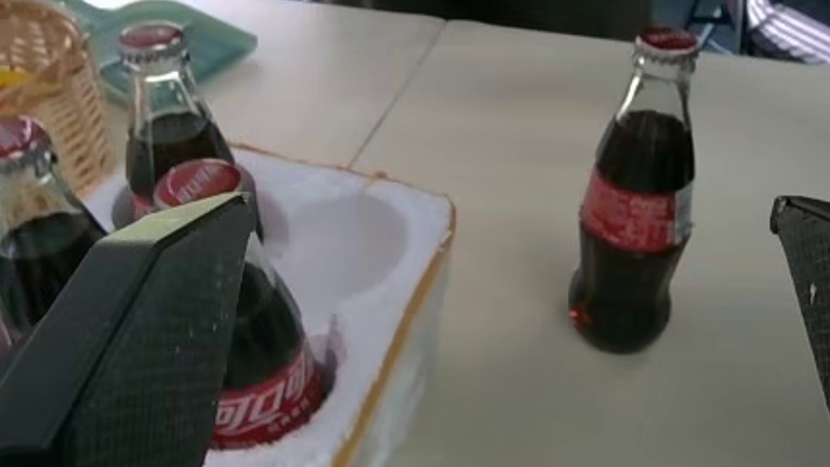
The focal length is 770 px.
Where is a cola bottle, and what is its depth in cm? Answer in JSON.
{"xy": [635, 217], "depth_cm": 35.8}
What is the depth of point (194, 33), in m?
0.703
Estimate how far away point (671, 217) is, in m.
0.360
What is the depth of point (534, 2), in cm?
84.1
